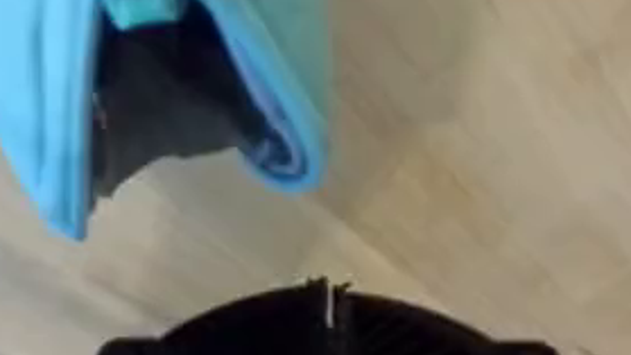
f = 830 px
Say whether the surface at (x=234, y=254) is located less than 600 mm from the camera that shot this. Yes.
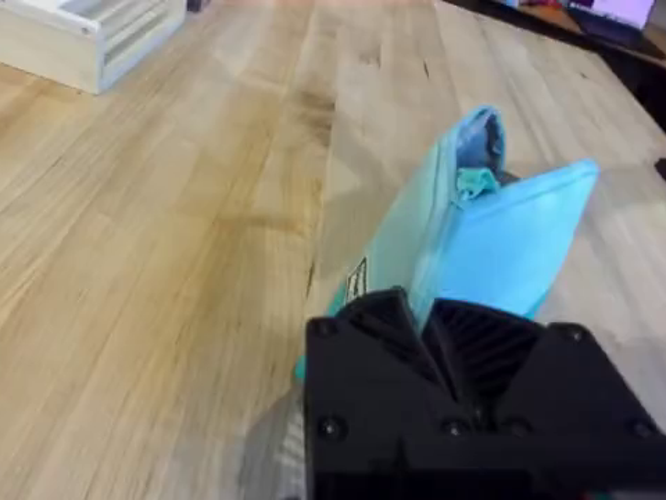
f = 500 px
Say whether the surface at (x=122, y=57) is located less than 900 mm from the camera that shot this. Yes.
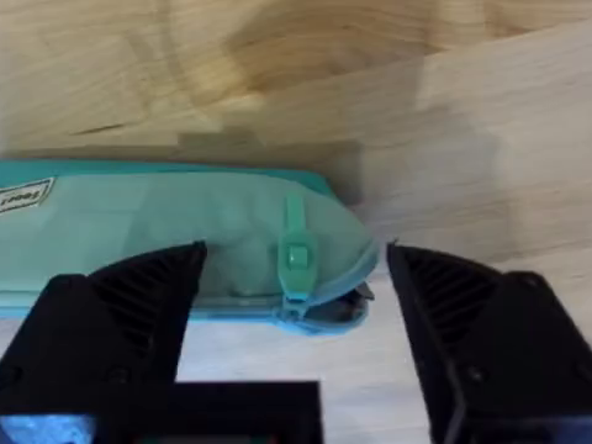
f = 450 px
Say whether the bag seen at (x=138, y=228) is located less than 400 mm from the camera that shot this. Yes.
